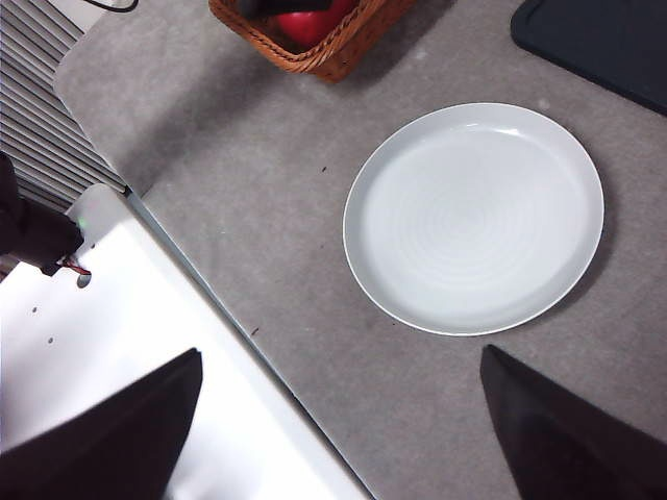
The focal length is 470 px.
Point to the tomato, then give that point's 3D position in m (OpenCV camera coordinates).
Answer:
(309, 23), at (-0.031, -0.210, 0.440)

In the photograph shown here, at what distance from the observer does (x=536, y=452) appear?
0.310 ft

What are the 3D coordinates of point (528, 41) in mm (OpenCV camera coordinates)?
(153, -170, 387)

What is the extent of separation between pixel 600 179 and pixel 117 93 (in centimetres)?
55.8

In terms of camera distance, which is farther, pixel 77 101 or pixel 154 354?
pixel 77 101

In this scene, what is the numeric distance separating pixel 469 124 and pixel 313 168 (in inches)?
5.66

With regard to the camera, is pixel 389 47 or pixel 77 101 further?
pixel 77 101

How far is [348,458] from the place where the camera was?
0.331m

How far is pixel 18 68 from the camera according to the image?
1.192m

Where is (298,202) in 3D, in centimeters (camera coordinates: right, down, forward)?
(-4.0, -4.2, 42.9)

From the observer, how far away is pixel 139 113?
56.7 centimetres

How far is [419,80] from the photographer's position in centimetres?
42.5

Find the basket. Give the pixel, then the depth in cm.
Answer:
(334, 56), 42.1 cm

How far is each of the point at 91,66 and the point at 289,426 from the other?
22.45 inches

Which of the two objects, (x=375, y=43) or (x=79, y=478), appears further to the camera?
(x=375, y=43)

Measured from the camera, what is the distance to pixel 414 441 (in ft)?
1.045

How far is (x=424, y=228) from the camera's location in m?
0.368

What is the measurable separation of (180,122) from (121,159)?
0.086m

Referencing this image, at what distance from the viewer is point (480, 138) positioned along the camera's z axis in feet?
1.232
